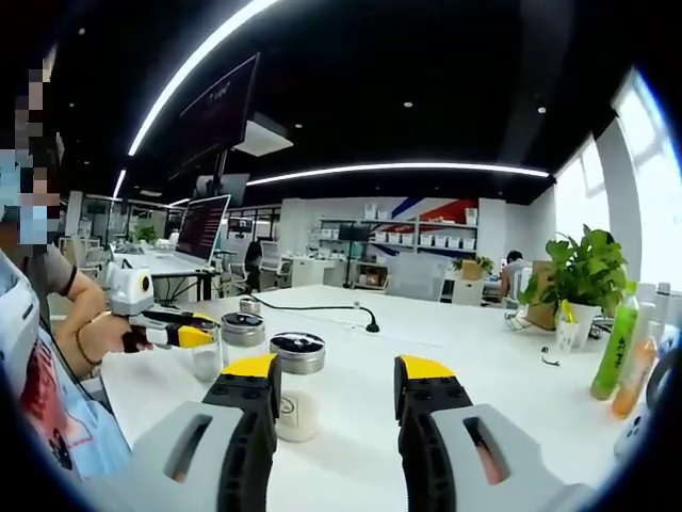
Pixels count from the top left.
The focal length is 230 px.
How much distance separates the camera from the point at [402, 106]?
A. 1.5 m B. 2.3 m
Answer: B
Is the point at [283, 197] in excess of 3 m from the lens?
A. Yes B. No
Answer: A
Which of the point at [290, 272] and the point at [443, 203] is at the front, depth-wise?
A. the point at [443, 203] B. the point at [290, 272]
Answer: B
